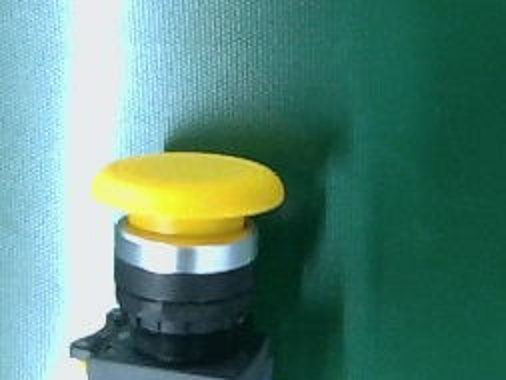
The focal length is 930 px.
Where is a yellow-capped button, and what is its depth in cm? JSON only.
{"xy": [179, 195], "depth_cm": 17.6}
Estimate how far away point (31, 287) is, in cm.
21.9
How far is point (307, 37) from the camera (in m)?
0.198
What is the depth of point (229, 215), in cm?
18.1
